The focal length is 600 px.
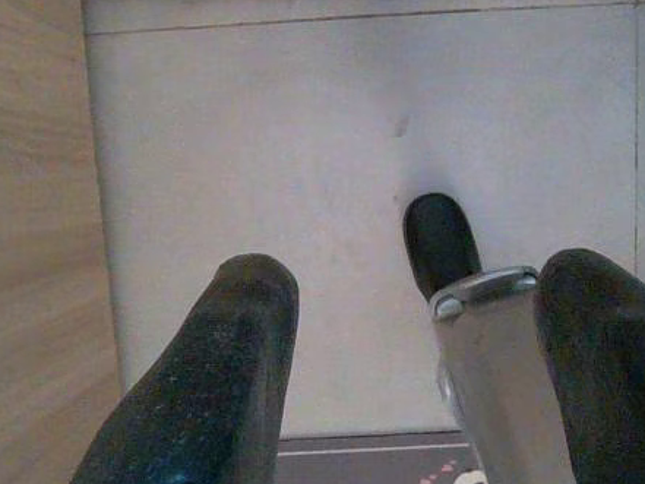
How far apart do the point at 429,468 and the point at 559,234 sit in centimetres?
29.2

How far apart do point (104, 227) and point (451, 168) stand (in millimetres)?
370

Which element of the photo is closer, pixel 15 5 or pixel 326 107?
pixel 15 5

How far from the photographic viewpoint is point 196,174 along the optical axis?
0.636 meters

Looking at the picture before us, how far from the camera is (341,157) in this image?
61.6cm

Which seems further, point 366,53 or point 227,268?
point 366,53

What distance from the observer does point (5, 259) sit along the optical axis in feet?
1.556

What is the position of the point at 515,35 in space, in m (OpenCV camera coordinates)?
(0.191, -0.205, 0.575)

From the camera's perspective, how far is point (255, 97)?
2.024 feet

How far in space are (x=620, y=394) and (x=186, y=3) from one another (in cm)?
61.4

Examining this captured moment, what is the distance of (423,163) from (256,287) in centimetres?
54.0

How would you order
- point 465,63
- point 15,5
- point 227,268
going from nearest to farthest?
point 227,268
point 15,5
point 465,63

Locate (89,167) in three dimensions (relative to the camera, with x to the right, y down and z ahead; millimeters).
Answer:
(-231, -74, 612)

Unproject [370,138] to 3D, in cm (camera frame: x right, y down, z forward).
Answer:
(5.0, -10.7, 60.9)

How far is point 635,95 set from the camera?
571 millimetres

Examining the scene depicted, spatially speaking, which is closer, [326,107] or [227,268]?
[227,268]

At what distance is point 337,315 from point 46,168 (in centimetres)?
31.0

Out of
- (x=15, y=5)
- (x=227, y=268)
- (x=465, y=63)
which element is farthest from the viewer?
(x=465, y=63)

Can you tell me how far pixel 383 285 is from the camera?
0.630m

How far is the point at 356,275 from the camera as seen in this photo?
632 mm

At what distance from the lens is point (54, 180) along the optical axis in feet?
1.803

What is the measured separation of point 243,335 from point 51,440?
20.54 inches

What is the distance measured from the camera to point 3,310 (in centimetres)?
46.9
